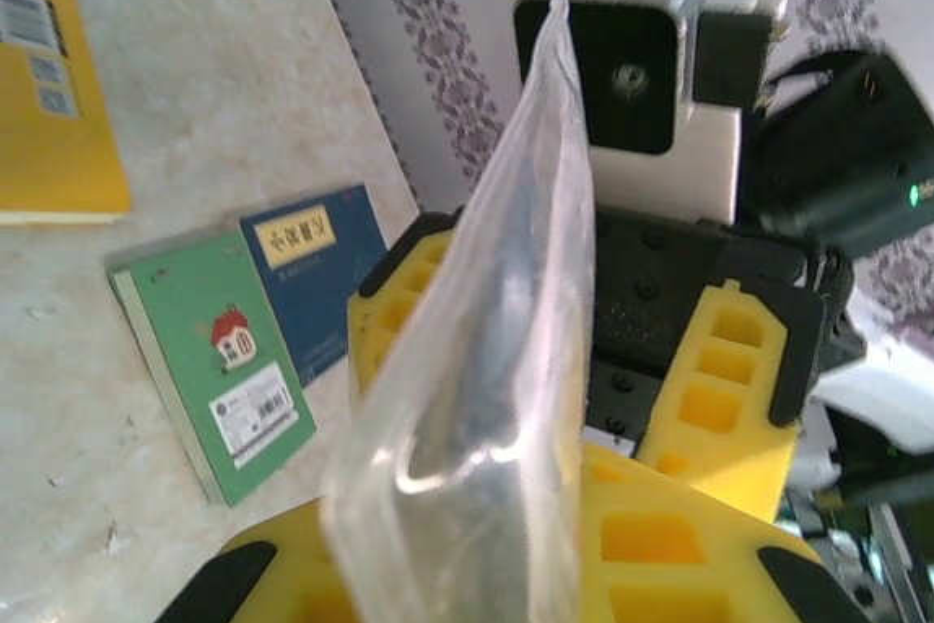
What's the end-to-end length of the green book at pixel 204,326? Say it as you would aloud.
fifteen centimetres

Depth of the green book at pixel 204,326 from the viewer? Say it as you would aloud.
thirty-seven centimetres

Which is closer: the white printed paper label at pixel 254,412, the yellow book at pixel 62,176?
the yellow book

